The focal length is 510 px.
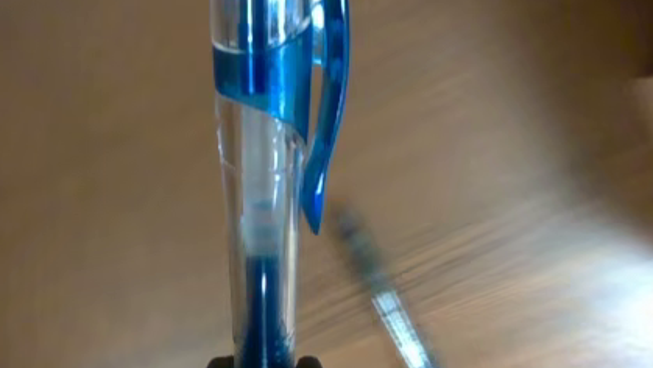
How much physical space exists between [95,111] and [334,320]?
183mm

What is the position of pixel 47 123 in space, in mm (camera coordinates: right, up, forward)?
(-156, 34, 269)

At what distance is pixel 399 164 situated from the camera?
291mm

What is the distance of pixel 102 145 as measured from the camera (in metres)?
0.274

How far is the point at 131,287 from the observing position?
0.946ft

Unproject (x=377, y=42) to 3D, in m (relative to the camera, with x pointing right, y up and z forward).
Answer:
(0.027, 0.076, 0.280)

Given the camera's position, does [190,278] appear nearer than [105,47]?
No

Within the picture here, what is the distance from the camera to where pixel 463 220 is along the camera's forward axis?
0.300 metres

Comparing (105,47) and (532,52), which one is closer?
(105,47)

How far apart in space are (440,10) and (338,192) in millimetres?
111

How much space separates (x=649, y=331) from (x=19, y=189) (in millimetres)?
383

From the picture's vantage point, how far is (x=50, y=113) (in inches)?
10.58

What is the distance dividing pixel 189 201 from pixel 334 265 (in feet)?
0.301

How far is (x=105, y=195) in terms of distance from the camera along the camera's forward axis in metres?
0.278

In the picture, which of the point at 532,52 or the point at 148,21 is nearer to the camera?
the point at 148,21

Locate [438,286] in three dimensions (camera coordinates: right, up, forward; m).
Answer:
(0.065, -0.061, 0.305)

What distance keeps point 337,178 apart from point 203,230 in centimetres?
8.2

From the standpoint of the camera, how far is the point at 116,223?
281 mm

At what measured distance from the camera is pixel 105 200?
0.915 feet

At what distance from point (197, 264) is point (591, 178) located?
23.1cm

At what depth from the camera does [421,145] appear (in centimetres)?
29.1
